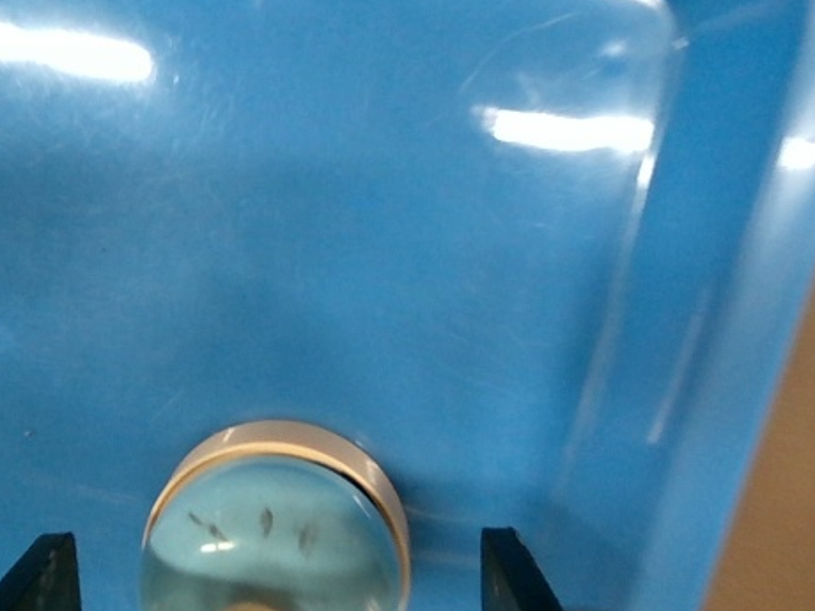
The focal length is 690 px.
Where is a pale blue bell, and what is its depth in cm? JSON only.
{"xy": [273, 565], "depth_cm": 13.9}
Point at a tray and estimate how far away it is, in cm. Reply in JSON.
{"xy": [286, 220], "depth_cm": 15.9}
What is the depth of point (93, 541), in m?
0.178
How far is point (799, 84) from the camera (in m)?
0.117
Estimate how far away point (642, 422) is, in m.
0.141
